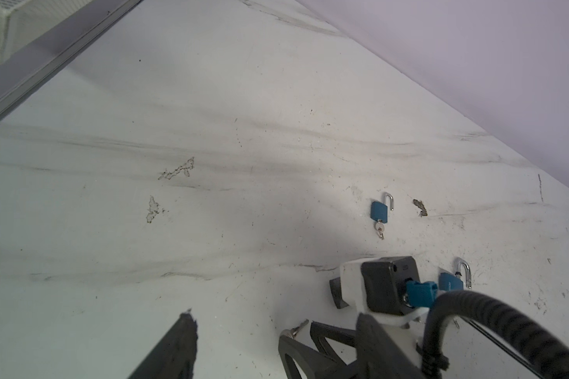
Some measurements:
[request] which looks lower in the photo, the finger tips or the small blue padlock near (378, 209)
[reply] The finger tips.
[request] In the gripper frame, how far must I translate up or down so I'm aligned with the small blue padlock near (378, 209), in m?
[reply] 0.121 meters down.
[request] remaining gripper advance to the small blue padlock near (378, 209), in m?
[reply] 0.266 meters.
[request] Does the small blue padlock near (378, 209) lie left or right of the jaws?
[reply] Right.
